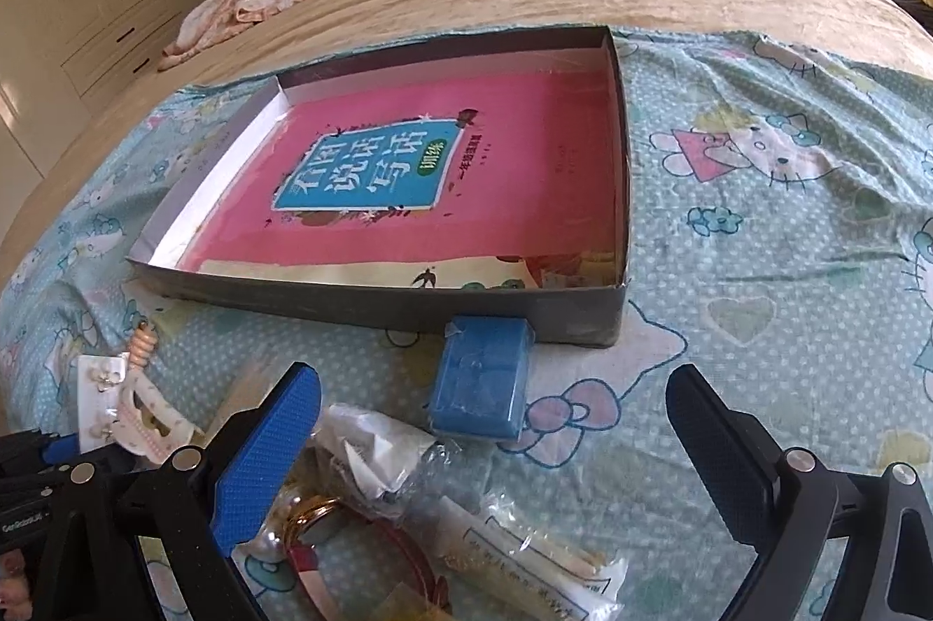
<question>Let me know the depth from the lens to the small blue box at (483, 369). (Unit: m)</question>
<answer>0.142 m.</answer>
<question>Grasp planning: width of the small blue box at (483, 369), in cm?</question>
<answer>3.0 cm.</answer>
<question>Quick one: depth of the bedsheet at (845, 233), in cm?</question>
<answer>16.6 cm.</answer>
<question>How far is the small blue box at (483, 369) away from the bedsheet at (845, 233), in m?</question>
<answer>0.192 m.</answer>
